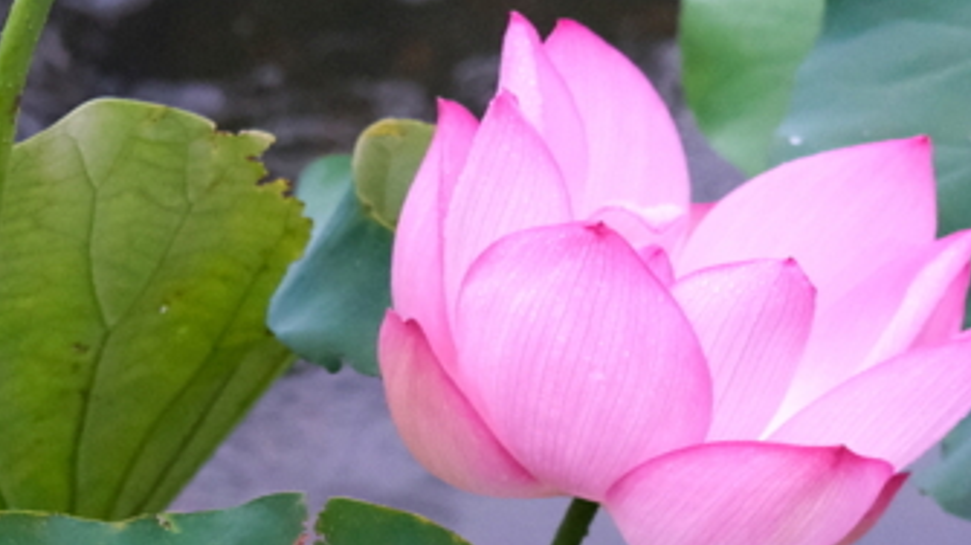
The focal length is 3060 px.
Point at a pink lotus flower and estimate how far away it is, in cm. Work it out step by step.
Location: (673, 323)
Endpoints: (401, 233), (963, 410)
Size in pixels = sqrt((963 - 401)^2 + (410 - 233)^2) = 589 px
True size ≈ 15.7 cm
Distance = focal length * true size / size in pixels = 3060 * 15.7 / 589 = 81.6 cm
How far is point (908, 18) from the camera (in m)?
1.094
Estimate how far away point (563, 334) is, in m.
0.788
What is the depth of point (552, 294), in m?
0.780
